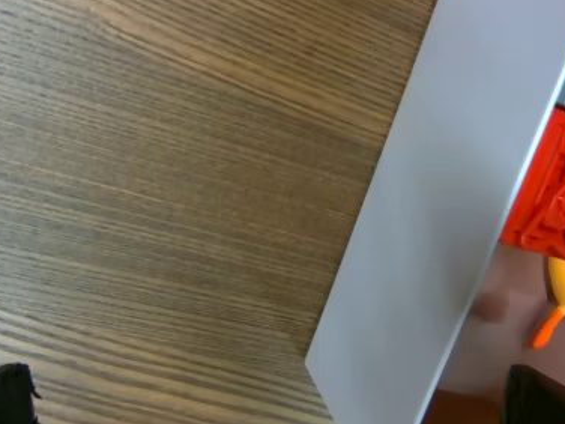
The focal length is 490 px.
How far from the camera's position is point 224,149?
0.684ft

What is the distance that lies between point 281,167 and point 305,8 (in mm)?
67

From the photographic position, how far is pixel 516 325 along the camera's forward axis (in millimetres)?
258

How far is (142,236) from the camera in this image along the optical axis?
20.9 cm

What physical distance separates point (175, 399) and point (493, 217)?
0.548 feet

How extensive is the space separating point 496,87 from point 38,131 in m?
0.169

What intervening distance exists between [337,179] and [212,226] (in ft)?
0.196

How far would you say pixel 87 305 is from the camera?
0.690ft

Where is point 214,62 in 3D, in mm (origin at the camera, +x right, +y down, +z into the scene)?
(-28, -61, 200)

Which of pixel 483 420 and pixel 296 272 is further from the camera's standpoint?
pixel 483 420

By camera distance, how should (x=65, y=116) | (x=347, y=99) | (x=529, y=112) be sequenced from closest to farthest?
(x=529, y=112) < (x=65, y=116) < (x=347, y=99)

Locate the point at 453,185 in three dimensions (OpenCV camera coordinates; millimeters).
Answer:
(55, -8, 160)

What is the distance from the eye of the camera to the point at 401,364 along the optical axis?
15.8 cm

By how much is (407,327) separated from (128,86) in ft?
0.460

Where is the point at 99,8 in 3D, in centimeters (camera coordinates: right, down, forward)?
(-7.1, -7.9, 18.7)

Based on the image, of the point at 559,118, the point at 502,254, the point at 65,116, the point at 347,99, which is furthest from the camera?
the point at 502,254

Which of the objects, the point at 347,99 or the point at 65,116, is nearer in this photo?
the point at 65,116

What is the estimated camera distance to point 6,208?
19.5 cm

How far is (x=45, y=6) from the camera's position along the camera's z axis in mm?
183

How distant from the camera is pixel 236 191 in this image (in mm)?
213

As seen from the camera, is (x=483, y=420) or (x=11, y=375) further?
(x=483, y=420)

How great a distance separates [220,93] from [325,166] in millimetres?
56

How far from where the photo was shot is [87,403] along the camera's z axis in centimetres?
22.0
